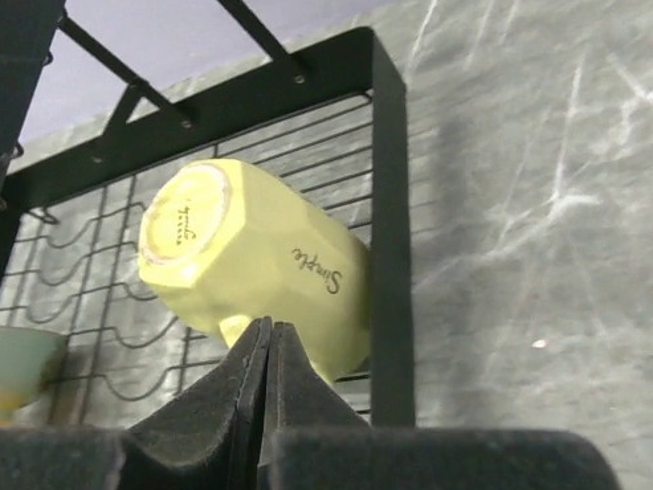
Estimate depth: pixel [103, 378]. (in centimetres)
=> roughly 39.6 cm
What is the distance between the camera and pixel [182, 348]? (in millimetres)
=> roughly 371 mm
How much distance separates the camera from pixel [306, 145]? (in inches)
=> roughly 15.7 in
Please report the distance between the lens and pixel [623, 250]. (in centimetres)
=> roughly 27.7 cm
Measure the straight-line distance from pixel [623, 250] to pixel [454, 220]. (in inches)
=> roughly 3.4 in
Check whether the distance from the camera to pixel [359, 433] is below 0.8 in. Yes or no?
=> no
